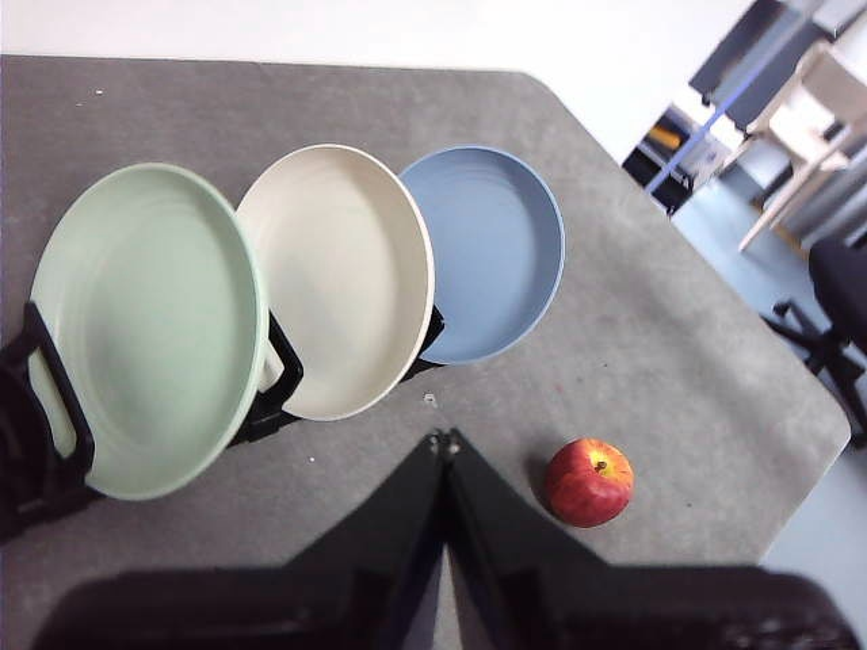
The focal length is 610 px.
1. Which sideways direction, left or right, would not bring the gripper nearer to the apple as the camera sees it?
left
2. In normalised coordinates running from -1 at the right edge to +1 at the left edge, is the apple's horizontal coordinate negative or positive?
negative
